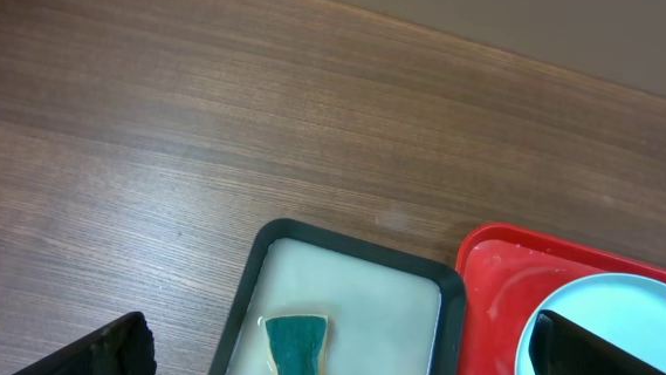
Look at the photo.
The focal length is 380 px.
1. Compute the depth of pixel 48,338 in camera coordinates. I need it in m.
0.316 m.
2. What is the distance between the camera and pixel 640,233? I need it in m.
0.401 m.
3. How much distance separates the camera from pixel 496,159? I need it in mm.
419 mm.
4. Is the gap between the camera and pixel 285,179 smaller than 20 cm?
No.
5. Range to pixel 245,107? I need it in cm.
41.6 cm.
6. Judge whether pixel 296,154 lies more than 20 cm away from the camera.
Yes.
